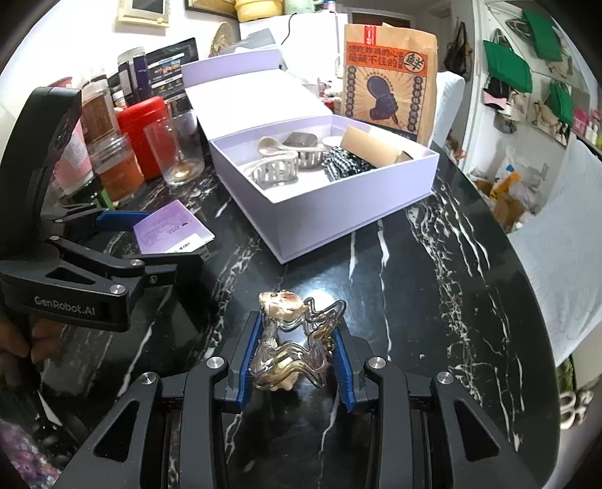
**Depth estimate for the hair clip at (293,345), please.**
9.0 centimeters

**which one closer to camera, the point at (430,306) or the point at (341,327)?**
the point at (341,327)

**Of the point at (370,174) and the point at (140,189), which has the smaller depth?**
the point at (370,174)

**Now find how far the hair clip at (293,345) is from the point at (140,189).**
38.7 centimeters

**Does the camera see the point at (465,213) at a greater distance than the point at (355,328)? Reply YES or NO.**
YES

